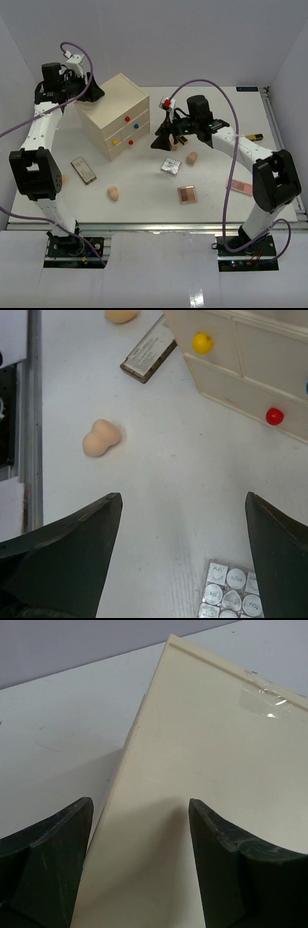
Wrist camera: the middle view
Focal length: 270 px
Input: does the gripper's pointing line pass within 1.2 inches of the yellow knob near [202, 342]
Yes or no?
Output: yes
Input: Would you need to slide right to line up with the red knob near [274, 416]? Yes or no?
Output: yes
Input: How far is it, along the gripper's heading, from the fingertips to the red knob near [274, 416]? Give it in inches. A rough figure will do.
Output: 6 inches
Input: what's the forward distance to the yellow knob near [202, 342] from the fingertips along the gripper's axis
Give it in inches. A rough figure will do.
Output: 6 inches
